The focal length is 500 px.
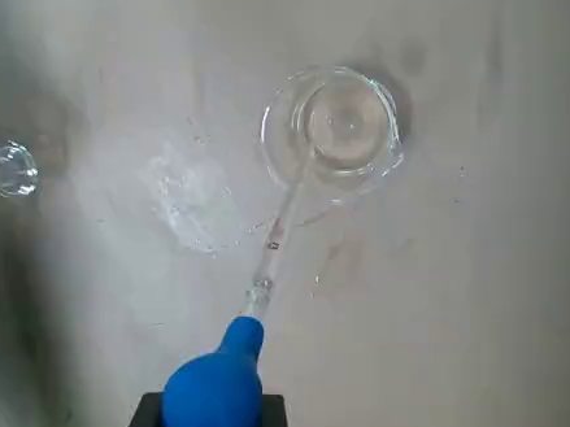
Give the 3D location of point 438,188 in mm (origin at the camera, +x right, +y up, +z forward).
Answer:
(132, 21, 450)

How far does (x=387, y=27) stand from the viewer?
43.0 cm

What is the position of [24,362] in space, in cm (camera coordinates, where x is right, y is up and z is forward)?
(-33.7, -19.3, 61.2)

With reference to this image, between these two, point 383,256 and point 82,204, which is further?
point 82,204

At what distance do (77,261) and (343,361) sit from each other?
315 mm

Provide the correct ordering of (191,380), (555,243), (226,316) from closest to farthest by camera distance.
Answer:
(191,380), (555,243), (226,316)

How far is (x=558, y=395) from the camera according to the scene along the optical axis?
469mm

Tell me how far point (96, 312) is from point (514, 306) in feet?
1.436

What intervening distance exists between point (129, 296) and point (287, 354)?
0.189m

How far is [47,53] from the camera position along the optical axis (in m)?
0.504

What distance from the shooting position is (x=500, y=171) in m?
0.436

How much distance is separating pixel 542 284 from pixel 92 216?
1.460ft

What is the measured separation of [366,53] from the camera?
438mm

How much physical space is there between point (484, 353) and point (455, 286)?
72mm

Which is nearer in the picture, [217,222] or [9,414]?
[217,222]

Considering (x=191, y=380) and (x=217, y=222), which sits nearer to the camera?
(x=191, y=380)

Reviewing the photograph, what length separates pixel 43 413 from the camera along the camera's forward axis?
62.4 centimetres

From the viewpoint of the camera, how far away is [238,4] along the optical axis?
0.451m

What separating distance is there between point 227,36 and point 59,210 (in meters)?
0.268

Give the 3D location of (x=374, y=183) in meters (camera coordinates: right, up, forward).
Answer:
(0.079, 0.026, 0.461)

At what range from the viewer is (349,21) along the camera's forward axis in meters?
0.435

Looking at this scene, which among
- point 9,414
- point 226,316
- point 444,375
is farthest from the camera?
point 9,414

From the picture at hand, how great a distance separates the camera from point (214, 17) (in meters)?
0.458
